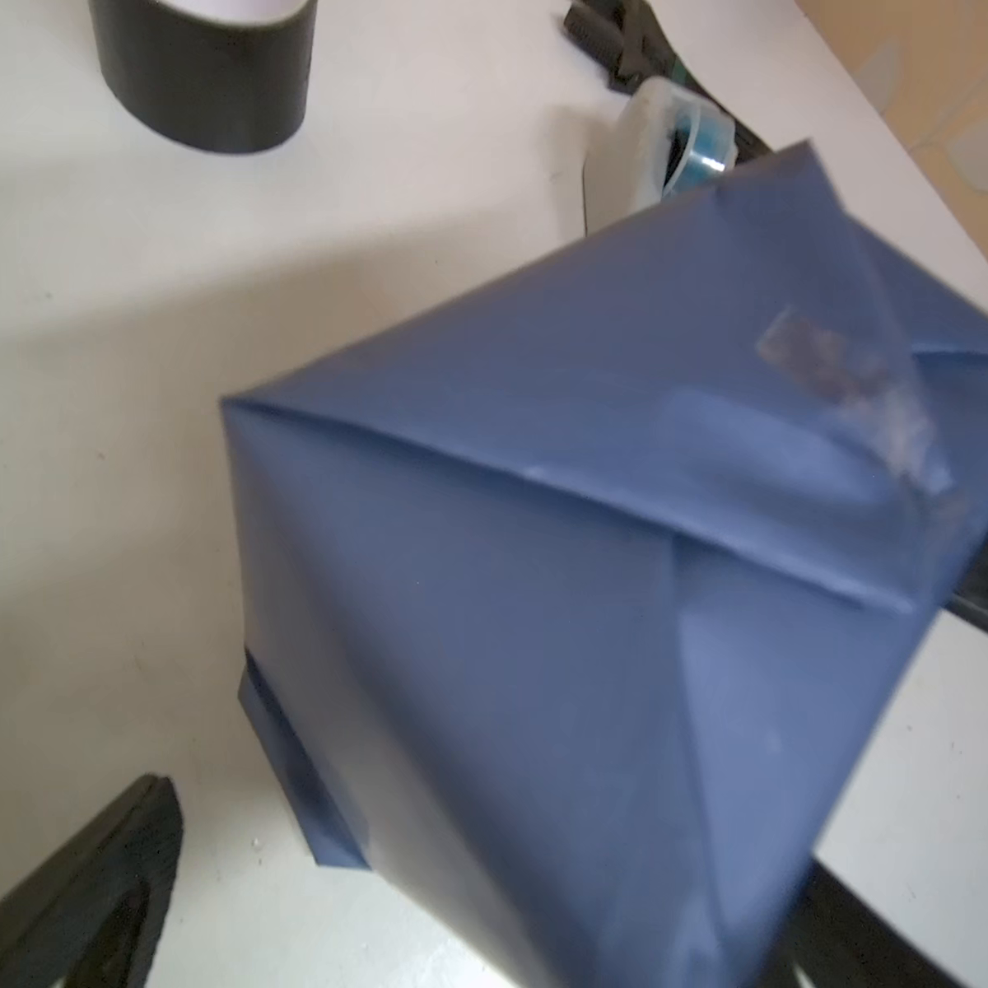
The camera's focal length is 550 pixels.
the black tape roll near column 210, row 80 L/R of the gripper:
left
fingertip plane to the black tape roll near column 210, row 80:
19.1 centimetres
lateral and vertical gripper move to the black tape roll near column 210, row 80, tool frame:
8.3 centimetres left and 12.5 centimetres up
